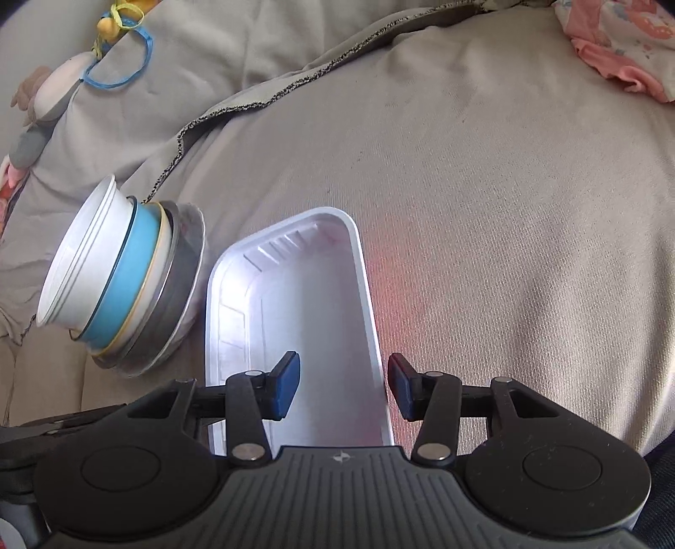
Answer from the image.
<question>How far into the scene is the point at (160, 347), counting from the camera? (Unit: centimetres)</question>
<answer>Around 21.5 cm.</answer>
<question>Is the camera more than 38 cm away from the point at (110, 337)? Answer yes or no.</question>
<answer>No.</answer>
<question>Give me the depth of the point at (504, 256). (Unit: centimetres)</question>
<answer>Around 17.0 cm.</answer>
